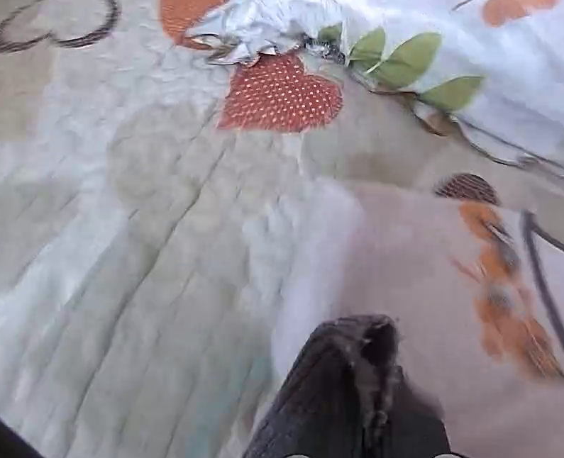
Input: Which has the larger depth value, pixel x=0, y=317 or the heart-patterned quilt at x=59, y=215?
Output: The heart-patterned quilt at x=59, y=215
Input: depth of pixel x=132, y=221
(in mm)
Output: Approximately 220 mm
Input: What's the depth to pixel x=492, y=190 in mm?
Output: Approximately 305 mm
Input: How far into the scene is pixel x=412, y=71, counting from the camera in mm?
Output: Approximately 314 mm
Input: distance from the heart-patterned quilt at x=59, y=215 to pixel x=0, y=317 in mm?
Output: Approximately 62 mm
